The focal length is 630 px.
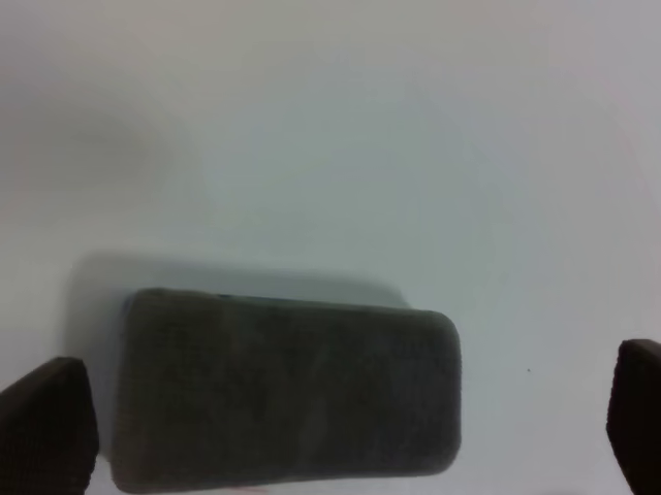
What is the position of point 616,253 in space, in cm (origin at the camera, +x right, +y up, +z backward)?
(12.6, -0.2, -28.3)

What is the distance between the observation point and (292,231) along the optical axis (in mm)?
215

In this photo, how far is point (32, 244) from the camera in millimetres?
180

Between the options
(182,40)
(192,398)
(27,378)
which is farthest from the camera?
(182,40)

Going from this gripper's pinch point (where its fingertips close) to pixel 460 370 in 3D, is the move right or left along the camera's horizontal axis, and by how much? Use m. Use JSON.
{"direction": "right", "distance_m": 0.040}

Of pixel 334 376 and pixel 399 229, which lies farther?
pixel 399 229

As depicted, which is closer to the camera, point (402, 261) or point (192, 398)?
point (192, 398)

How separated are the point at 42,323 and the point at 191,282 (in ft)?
0.142

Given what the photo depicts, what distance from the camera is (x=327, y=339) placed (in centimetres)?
19.1

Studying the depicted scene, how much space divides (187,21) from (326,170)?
0.217 ft

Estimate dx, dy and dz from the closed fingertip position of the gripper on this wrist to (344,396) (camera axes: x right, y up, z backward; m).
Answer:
(0.000, -0.017, -0.071)

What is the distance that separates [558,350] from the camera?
10.44 inches

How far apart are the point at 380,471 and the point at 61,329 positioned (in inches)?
4.10

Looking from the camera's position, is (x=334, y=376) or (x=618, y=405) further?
(x=334, y=376)

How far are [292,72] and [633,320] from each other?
18.8 cm

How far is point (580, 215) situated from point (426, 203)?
0.080m

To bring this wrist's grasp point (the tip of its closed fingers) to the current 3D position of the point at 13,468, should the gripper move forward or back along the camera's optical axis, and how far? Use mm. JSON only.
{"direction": "back", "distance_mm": 27}

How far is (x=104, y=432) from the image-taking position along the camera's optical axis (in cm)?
18.6

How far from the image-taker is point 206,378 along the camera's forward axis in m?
0.173

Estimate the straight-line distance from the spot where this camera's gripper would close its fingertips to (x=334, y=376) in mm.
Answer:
71

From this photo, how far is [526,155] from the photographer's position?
26.3 centimetres

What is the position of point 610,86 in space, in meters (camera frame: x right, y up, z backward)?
(0.125, 0.074, -0.288)

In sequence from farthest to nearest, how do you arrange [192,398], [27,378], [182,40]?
[182,40] > [192,398] > [27,378]

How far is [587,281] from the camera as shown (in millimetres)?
275

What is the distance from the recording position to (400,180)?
236 mm

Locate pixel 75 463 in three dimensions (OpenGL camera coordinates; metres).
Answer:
(-0.045, -0.038, -0.112)

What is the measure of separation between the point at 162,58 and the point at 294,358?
0.335 ft
